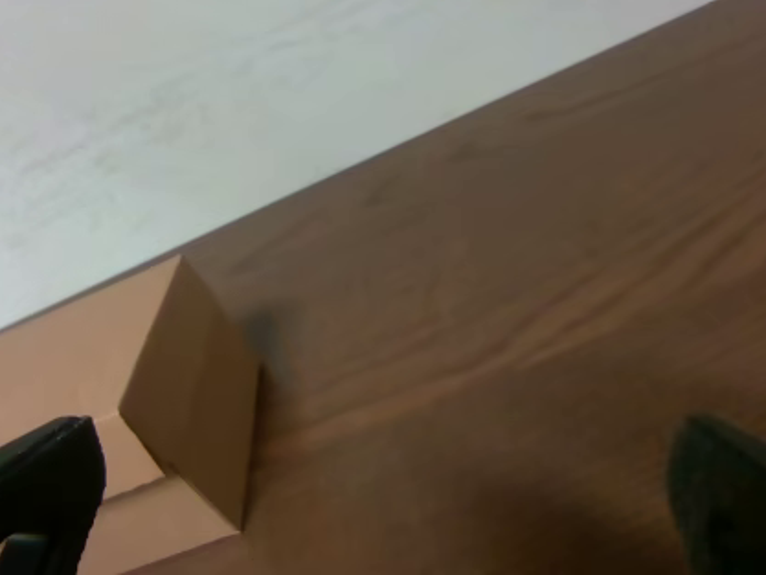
What forward advance puts the fingertips level with the box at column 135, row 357, in cm? Leave out the unit.
16.4
Must the jaws be moved left so they line up with the box?
yes
